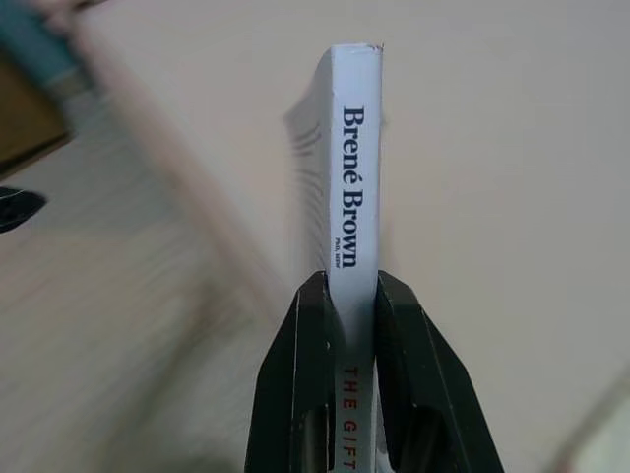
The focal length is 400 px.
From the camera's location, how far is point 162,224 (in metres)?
0.945

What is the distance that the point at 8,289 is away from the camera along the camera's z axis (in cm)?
88.5

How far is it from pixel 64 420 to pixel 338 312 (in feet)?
2.994

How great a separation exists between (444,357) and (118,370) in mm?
866

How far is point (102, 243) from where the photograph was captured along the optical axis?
0.924m

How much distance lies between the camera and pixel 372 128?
86 mm

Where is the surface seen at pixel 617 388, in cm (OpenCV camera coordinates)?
(21.2, 11.0, 27.7)

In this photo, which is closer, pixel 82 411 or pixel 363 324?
pixel 363 324

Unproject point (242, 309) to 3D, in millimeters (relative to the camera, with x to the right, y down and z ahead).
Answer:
(-149, 162, 819)

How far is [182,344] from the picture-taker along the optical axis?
0.798 m

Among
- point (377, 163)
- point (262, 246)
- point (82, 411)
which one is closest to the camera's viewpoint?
point (377, 163)

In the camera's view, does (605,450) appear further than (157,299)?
No

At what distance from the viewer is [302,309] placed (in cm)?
8.4

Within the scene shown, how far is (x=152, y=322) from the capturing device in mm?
823

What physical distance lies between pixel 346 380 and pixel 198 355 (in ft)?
2.499

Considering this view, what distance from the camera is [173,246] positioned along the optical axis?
911 millimetres

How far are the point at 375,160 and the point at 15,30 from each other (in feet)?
3.461
